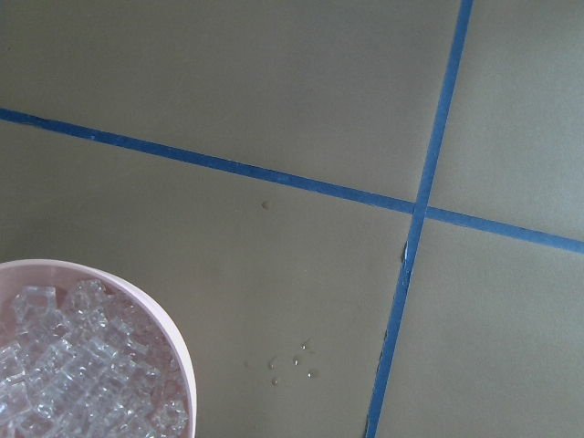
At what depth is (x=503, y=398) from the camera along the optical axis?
359mm

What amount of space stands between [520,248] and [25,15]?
479 mm

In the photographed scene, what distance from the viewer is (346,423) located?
0.359m

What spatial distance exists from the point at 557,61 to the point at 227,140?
0.296 metres

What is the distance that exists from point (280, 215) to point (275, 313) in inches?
3.31

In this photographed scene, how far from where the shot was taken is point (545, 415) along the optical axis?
0.358m

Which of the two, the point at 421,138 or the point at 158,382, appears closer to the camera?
the point at 158,382

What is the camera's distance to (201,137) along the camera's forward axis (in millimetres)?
367

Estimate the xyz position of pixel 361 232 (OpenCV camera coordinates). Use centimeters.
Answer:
(5.9, 1.3, 36.4)

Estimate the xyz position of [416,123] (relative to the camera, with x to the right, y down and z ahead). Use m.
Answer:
(0.107, -0.082, 0.366)

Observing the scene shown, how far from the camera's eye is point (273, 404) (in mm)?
360

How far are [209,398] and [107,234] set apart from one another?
166 millimetres

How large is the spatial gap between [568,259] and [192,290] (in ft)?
1.068

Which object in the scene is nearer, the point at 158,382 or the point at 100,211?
the point at 158,382

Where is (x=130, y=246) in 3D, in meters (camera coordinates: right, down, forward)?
(-0.140, 0.025, 0.365)

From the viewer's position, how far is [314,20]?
369 millimetres

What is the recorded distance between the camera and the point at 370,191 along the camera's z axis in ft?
1.197

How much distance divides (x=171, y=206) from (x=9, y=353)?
16.4 cm

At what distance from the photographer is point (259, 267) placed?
1.193 feet

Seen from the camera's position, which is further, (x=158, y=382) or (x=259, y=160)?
(x=259, y=160)

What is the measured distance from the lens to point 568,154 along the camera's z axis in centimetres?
36.5
